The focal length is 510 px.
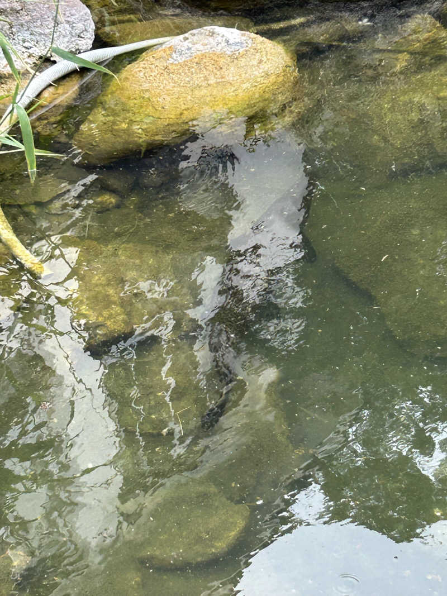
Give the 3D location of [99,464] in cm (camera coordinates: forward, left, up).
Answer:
(222, 54, -72)

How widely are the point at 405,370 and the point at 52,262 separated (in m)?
2.05

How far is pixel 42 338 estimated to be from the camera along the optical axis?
2.66m

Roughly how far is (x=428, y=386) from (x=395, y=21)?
4264 mm

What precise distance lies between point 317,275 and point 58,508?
5.62 ft

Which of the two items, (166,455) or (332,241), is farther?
(332,241)

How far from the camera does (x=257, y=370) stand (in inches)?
97.3

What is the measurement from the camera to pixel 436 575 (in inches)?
71.0

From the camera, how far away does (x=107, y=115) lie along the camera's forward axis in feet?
13.0

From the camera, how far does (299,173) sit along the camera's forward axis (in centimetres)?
338

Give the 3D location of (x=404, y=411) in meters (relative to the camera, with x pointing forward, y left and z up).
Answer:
(2.26, -0.81, -0.50)

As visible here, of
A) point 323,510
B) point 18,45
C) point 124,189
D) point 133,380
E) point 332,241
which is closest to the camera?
point 323,510

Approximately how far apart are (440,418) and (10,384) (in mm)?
2004

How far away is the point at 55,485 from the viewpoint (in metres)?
2.16

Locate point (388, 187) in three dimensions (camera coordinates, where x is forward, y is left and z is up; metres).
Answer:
(3.21, -1.04, 0.70)

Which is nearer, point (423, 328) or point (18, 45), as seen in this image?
point (423, 328)

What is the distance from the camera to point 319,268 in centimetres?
284

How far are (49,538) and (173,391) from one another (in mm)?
801

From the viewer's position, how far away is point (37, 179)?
144 inches

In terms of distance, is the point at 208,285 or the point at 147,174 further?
the point at 147,174

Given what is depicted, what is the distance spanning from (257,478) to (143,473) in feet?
1.61

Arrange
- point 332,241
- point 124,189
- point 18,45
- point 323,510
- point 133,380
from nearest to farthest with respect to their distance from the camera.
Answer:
point 323,510 → point 133,380 → point 332,241 → point 124,189 → point 18,45

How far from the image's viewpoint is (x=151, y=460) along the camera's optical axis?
223 centimetres
